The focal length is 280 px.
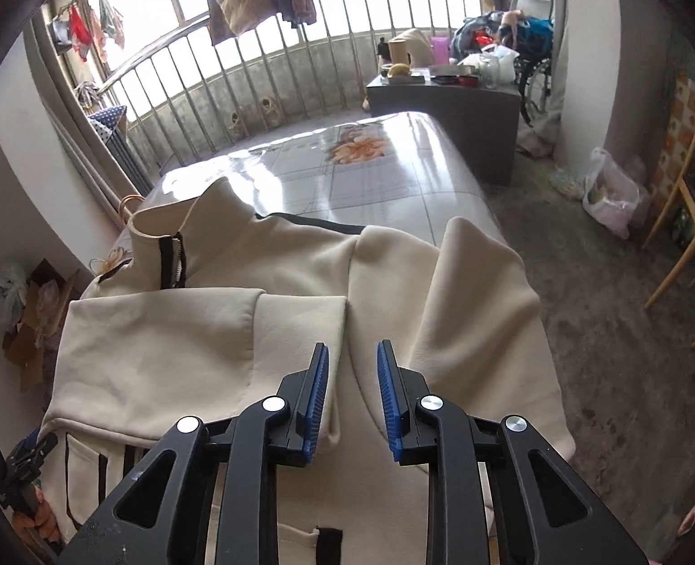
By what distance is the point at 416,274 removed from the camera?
20.4cm

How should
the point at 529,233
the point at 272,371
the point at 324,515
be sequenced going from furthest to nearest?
1. the point at 529,233
2. the point at 272,371
3. the point at 324,515

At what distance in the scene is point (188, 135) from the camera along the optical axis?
1.656 meters

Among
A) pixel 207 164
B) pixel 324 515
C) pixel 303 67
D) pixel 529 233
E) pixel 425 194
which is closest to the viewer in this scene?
pixel 324 515

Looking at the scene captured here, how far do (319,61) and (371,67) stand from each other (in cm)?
37.0

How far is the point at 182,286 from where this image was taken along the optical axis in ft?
0.893

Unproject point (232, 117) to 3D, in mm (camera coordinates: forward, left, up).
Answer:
(1657, 844, 1211)

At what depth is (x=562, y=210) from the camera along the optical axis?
0.831 m

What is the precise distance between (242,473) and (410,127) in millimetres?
476

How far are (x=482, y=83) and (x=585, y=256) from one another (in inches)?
27.51

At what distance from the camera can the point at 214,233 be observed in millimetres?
262

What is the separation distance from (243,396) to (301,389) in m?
0.112

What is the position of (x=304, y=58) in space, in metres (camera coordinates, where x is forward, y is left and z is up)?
(1.427, 0.298, 1.519)

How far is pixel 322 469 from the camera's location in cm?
13.9

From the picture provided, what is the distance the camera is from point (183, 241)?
264mm

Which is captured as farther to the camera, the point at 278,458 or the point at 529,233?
the point at 529,233

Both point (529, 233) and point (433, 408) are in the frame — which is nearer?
point (433, 408)

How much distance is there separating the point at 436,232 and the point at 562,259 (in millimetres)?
780

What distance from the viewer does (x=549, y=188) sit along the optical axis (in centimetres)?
91.3

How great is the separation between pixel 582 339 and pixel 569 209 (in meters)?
0.579

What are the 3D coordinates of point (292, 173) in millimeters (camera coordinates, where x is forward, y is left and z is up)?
(377, 80, 157)

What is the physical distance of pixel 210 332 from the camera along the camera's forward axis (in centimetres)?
20.5

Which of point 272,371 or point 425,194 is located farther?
point 425,194
